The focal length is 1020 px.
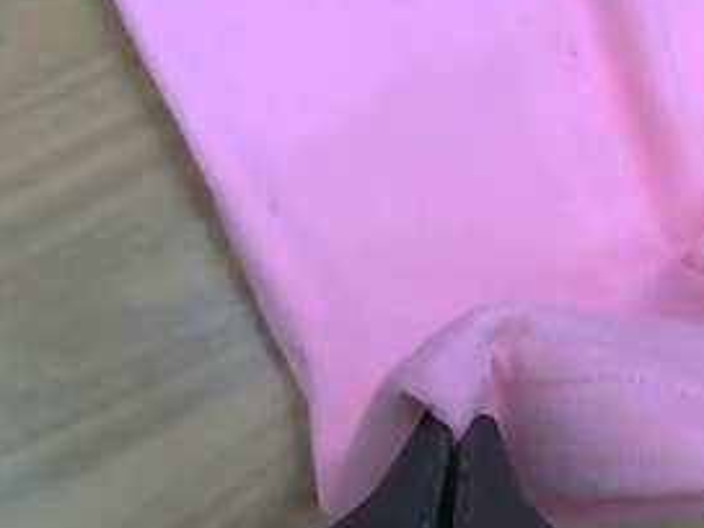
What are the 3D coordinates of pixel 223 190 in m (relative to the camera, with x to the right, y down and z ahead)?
(-0.028, -0.016, 0.236)

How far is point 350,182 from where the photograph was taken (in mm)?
243

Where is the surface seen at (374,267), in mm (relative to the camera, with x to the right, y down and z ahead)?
(6, 1, 238)

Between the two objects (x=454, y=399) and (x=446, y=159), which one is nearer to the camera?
(x=454, y=399)

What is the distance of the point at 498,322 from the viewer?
146 millimetres

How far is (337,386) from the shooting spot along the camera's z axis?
22.8 cm

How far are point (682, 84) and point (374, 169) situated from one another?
0.087 meters

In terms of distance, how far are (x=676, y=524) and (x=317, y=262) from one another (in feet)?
0.359

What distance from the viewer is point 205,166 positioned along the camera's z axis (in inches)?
9.32

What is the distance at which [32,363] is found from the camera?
0.221 metres

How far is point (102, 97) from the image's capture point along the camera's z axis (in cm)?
23.9

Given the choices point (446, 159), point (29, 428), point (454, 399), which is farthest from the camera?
point (446, 159)

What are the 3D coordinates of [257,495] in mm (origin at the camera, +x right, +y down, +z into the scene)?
(-20, 51, 224)

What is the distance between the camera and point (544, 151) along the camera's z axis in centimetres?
25.4

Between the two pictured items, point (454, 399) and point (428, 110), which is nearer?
point (454, 399)

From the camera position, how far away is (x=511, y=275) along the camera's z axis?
244 millimetres

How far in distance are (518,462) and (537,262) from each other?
106 mm

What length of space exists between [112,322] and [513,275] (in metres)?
0.092

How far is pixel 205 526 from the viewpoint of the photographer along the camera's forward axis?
0.220 m

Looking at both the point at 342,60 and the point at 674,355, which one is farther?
the point at 342,60

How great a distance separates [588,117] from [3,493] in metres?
0.162

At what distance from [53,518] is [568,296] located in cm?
12.5

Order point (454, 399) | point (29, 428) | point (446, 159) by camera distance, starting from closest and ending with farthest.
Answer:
point (454, 399) < point (29, 428) < point (446, 159)
